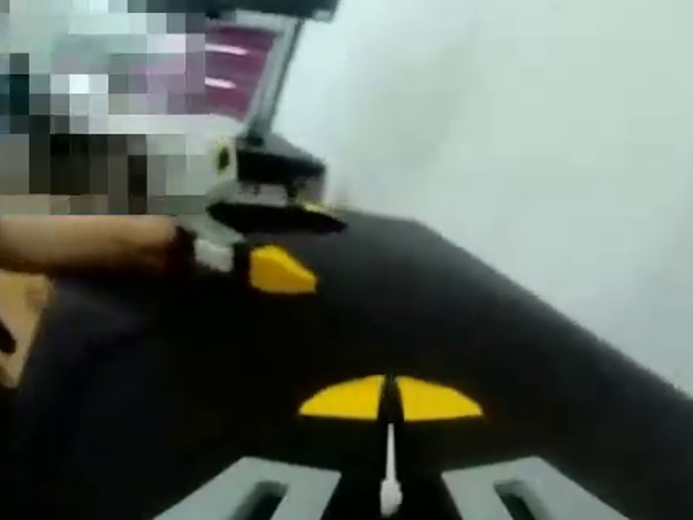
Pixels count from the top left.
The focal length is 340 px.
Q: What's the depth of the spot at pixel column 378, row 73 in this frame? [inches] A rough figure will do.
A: Roughly 41 in.
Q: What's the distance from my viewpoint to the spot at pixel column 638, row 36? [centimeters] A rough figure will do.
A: Maybe 32 cm.
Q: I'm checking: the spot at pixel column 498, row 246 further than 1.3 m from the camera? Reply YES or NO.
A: NO.
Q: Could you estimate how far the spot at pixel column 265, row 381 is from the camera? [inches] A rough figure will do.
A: The spot at pixel column 265, row 381 sits about 9 in away.
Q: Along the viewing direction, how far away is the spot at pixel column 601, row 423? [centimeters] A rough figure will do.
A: 24 cm.
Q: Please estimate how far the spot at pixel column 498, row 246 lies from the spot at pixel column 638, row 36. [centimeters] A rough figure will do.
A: Just about 51 cm.
